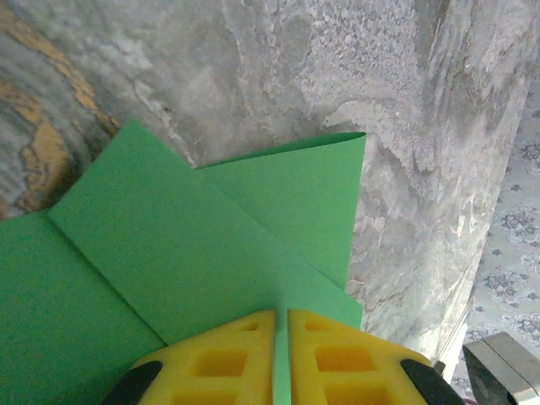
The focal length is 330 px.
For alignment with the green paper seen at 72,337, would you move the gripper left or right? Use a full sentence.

The lateral correction needed for the green paper seen at 72,337 is to the left.

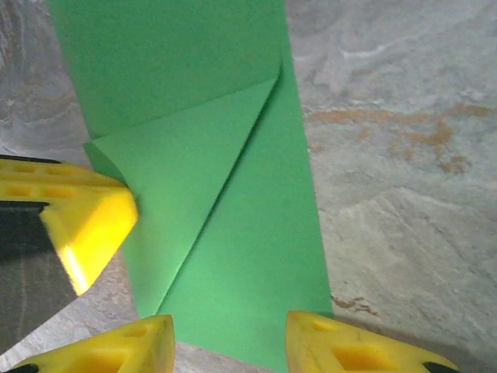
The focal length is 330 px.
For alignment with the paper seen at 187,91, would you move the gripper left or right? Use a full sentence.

The lateral correction needed for the paper seen at 187,91 is to the left.

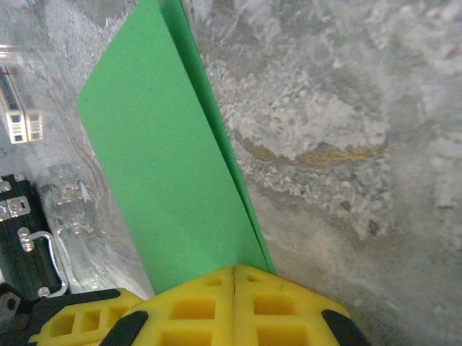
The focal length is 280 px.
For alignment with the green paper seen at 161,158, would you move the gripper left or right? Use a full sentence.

The lateral correction needed for the green paper seen at 161,158 is to the left.

